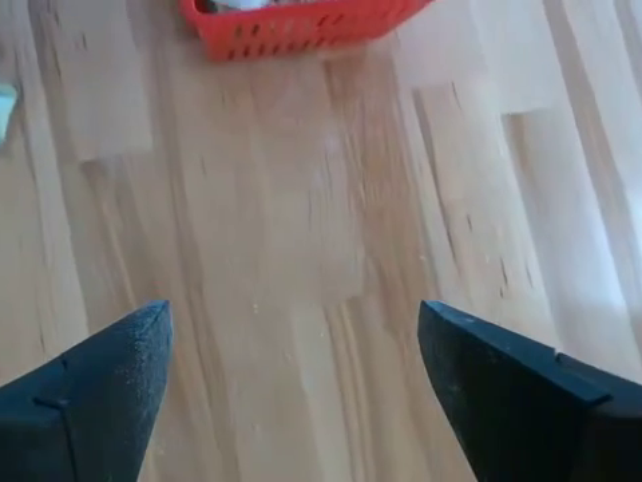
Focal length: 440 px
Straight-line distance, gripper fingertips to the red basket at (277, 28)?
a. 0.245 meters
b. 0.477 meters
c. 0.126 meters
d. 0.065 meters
c
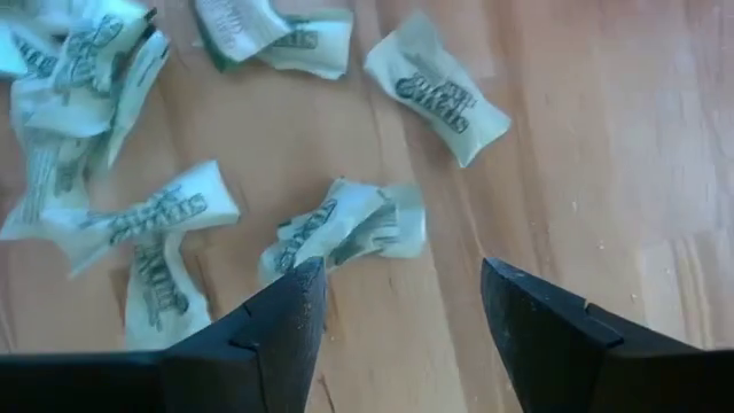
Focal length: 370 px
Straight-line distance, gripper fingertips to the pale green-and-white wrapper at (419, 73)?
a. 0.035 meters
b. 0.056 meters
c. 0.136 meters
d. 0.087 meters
d
